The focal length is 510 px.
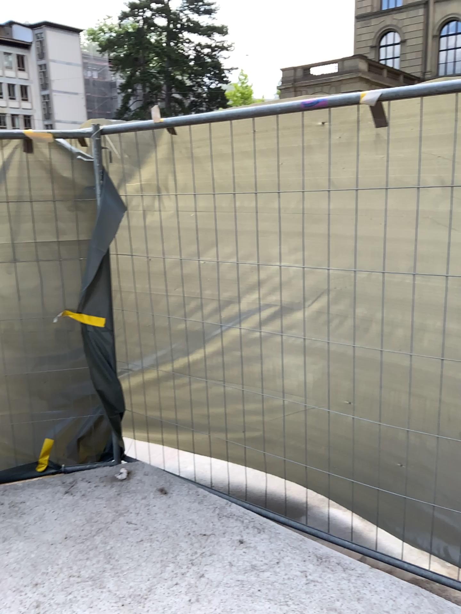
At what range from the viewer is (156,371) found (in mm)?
3096

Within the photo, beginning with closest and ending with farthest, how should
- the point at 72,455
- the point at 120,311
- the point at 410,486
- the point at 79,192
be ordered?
the point at 410,486 → the point at 79,192 → the point at 72,455 → the point at 120,311

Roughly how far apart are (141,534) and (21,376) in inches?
45.3

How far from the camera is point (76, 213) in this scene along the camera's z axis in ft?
8.34

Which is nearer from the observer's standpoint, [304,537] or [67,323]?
[304,537]

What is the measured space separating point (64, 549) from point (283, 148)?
1.88 m

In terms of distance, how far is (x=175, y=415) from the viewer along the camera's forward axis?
10.2 ft

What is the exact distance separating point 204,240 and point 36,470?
1.55 m

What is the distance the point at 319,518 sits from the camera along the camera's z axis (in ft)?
8.41

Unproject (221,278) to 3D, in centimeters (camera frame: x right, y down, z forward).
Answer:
(-6, -14, 273)

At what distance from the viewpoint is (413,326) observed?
219cm

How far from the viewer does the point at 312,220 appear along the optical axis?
89.3 inches

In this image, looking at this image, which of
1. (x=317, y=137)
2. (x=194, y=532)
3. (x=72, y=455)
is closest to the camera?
(x=317, y=137)

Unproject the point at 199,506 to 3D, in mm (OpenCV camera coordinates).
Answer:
(-145, 909, 2312)

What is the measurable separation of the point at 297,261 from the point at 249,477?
1296 millimetres

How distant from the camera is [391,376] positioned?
2.36 m

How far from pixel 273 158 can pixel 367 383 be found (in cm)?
114

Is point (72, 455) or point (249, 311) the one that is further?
point (72, 455)

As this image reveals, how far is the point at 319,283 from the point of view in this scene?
240 cm

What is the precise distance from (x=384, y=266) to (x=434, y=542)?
122 centimetres

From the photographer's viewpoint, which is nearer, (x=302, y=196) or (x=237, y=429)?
(x=302, y=196)

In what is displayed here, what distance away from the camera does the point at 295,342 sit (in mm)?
2627

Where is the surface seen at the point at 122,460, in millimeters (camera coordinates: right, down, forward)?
(-597, 852, 2803)
